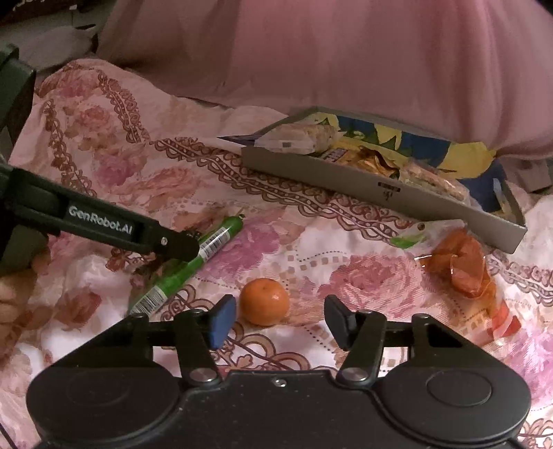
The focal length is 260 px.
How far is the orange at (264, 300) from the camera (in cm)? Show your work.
Physical span ≈ 3.4 cm
Opposite edges: (263, 327), (266, 278)
Span in pixels = √((266 − 263)² + (327 − 278)²) = 49 px
Depth = focal length × physical span ÷ span in pixels = 260 × 3.4 ÷ 49 = 18.0 cm
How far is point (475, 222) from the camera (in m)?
0.20
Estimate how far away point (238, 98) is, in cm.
53.1
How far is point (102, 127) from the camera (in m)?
0.37
